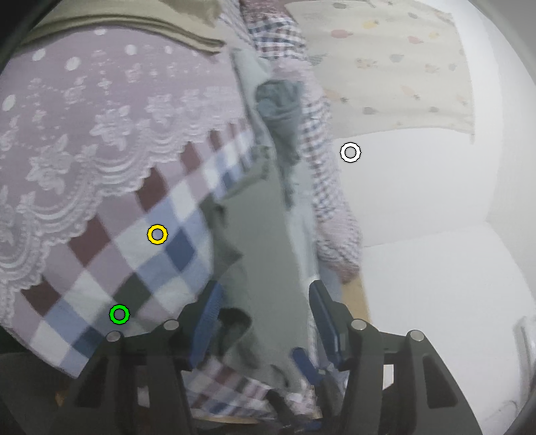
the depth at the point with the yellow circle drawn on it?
Close to 11.0cm.
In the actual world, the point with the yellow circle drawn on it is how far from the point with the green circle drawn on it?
Looks like 5.3cm.
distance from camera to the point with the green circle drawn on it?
The point with the green circle drawn on it sits about 8.7cm away.
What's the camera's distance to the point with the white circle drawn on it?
The camera is 128.4cm from the point with the white circle drawn on it.
